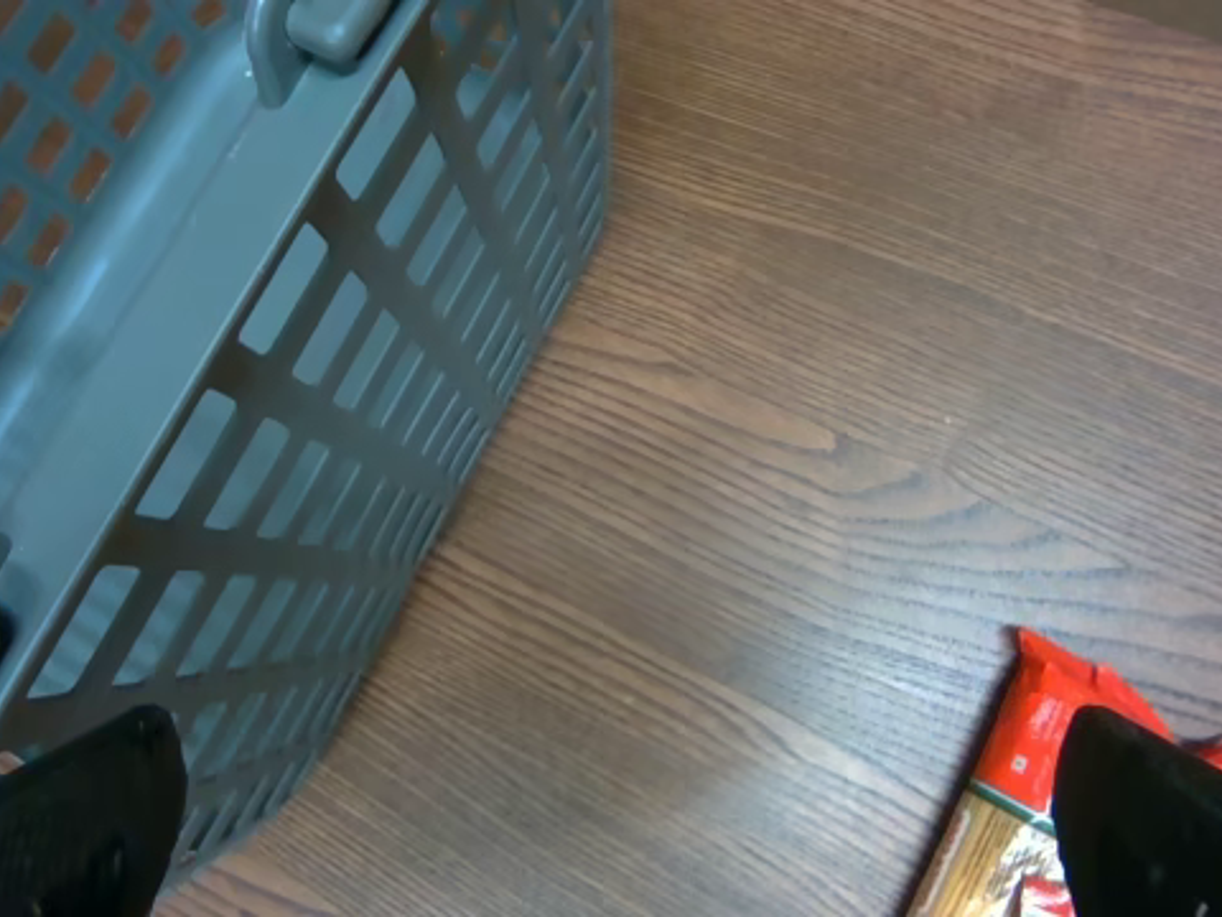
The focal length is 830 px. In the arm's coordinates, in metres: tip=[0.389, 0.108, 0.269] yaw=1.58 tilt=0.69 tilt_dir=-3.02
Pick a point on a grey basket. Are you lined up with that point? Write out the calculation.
Grey basket: pixel (187, 245)
Where the gripper would land, going straight down: (664, 681)
Gap right in the image ~ -0.072 m
Gap up in the image ~ 0.077 m
Image right, in the arm's axes = (cos(yaw), sin(yaw)) = (cos(1.58), sin(1.58)) = (-0.009, 1.000)
Image up, in the arm's axes = (-sin(yaw), cos(yaw)) = (-1.000, -0.009)
Move = gap right * image right + gap up * image up = -0.072 * (-0.009, 1.000) + 0.077 * (-1.000, -0.009) = (-0.076, -0.073) m
New position = tip + move = (0.389, 0.108) + (-0.076, -0.073) = (0.313, 0.035) m
Distance to move = sqrt((-0.076)**2 + (-0.073)**2) = 0.105 m
Lined up (within 0.02 m)? 0.105 >= 0.02, so no
